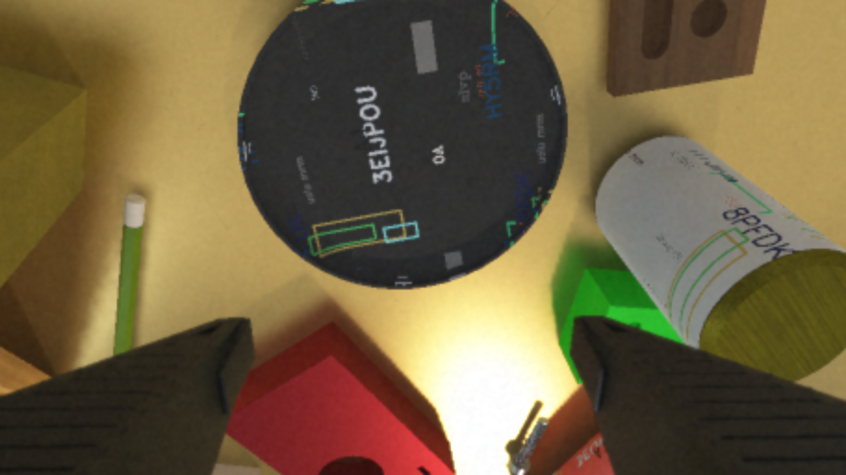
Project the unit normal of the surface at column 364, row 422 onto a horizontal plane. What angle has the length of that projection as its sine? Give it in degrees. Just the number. 0
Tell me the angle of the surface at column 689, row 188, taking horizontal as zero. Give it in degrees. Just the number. 90
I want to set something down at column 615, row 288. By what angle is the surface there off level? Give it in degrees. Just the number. 90
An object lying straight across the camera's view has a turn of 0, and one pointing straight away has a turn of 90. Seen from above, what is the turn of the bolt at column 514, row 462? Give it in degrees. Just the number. 73
